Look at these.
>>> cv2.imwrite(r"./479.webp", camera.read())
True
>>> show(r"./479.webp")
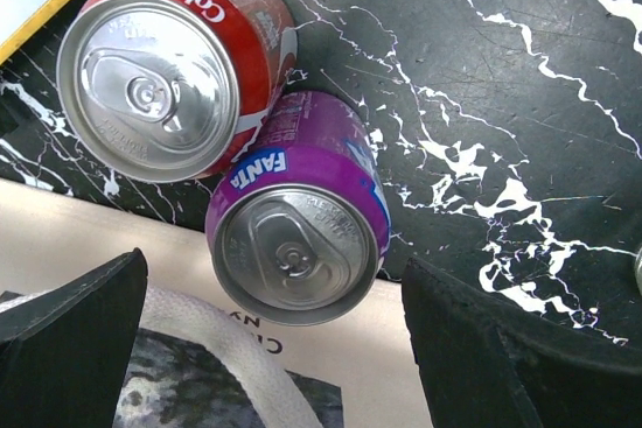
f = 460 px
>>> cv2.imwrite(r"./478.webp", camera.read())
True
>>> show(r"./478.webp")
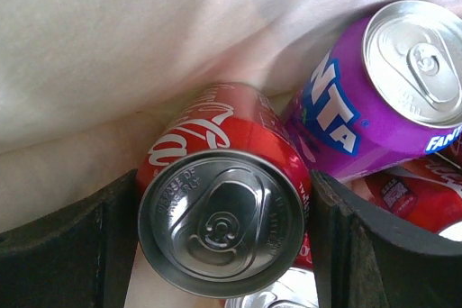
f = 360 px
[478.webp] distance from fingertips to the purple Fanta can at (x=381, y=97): 6.8 centimetres
